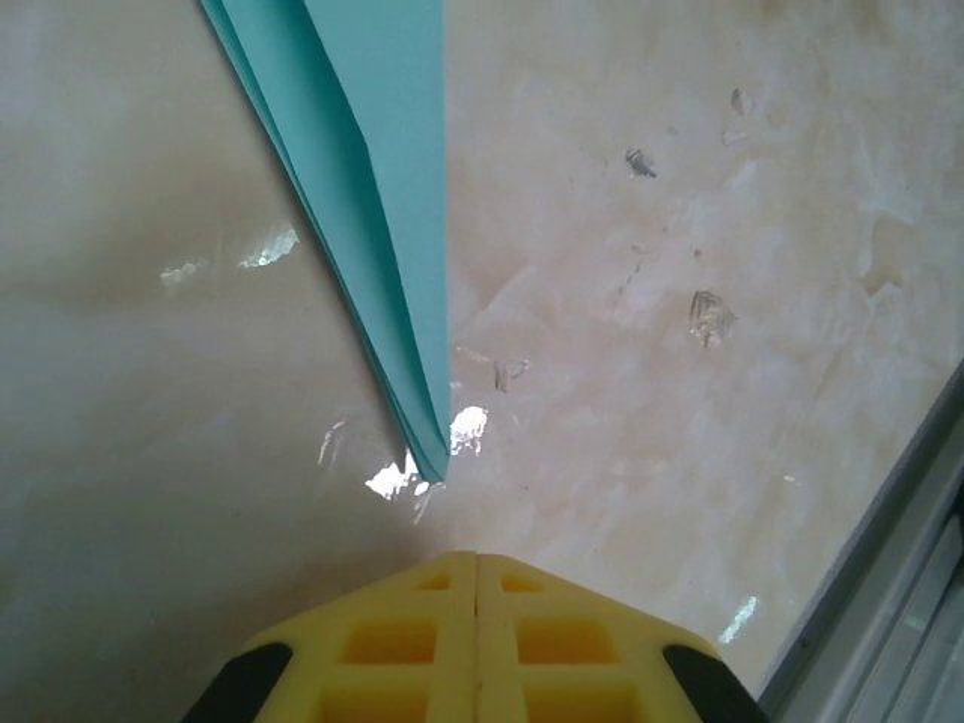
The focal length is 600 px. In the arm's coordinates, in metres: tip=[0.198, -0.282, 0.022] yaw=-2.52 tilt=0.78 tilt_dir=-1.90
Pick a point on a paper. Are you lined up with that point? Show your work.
Paper: at (353, 119)
Spot straight below the gripper: (439, 563)
Offset right in the picture ≈ -0.017 m
Offset up in the picture ≈ 0.071 m
Picture right, in the arm's axes = (cos(yaw), sin(yaw)) = (cos(-2.52), sin(-2.52)) = (-0.813, -0.582)
Picture up, in the arm's axes = (-sin(yaw), cos(yaw)) = (0.582, -0.813)
Move = offset right * picture right + offset up * picture up = -0.017 * (-0.813, -0.582) + 0.071 * (0.582, -0.813) = (0.055, -0.048) m
Target = tip + move = (0.198, -0.282) + (0.055, -0.048) = (0.253, -0.330) m
Length of the move = sqrt(0.055^2 + (-0.048)^2) = 0.073 m
Lined up (within 0.02 m)? 0.073 >= 0.02, so no
